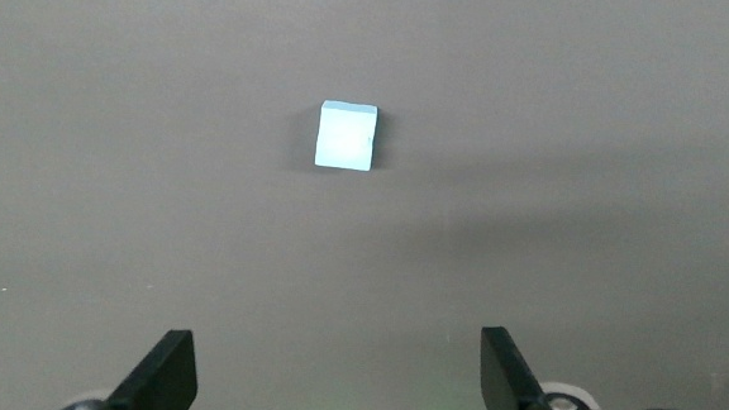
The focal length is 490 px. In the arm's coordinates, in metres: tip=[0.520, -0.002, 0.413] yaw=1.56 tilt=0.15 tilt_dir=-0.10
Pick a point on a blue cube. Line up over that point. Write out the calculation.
Blue cube: at (346, 136)
Where the gripper would land: (365, 151)
Error right in the picture ≈ -0.020 m
Error up in the picture ≈ 0.017 m
Picture right, in the arm's axes = (cos(yaw), sin(yaw)) = (cos(1.56), sin(1.56)) = (0.011, 1.000)
Picture up, in the arm's axes = (-sin(yaw), cos(yaw)) = (-1.000, 0.011)
Move = error right × picture right + error up × picture up = -0.020 × (0.011, 1.000) + 0.017 × (-1.000, 0.011) = (-0.017, -0.020) m
New position = tip + move = (0.520, -0.002) + (-0.017, -0.020) = (0.503, -0.022) m
Distance to move = √((-0.017)² + (-0.020)²) = 0.026 m
Lined up already (within 0.02 m)? 0.026 ≥ 0.02, so no
